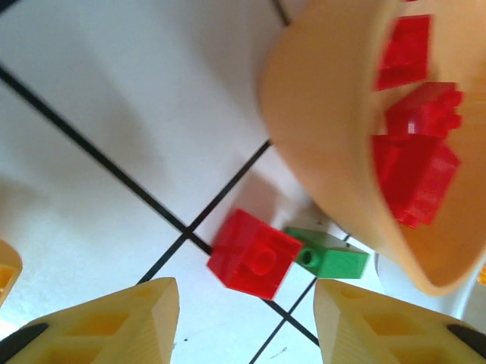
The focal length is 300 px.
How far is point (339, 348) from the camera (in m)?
0.071
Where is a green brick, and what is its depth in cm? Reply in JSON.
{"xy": [330, 257], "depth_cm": 15.2}
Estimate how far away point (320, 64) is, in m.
0.097
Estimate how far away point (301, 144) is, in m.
0.118
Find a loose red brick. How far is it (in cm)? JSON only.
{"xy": [254, 254], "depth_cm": 13.3}
